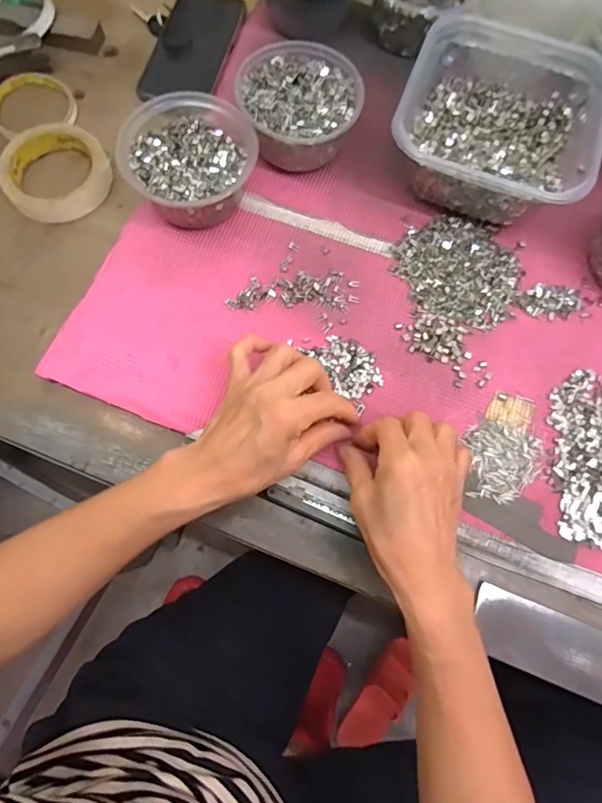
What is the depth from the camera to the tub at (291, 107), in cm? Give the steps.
Edges: (299, 40), (299, 173)
Real span across the view ≈ 12.6 cm
Apparent span = 173 − 40 = 133 px
Focal length ≈ 480 px
Distance = focal length × real span / apparent span = 480 × 12.6 / 133 = 45.5 cm
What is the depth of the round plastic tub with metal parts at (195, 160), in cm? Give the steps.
Edges: (114, 156), (258, 156)
Real span across the view ≈ 13.0 cm
Apparent span = 258 − 114 = 144 px
Distance = focal length × real span / apparent span = 480 × 13.0 / 144 = 43.3 cm
